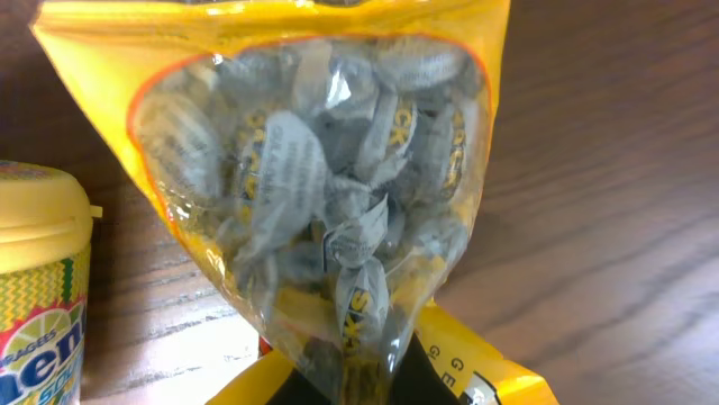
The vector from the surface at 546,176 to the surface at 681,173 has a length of 5.7 cm.
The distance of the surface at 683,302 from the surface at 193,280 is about 19.8 cm.
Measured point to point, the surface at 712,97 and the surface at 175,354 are 22.8 cm apart.
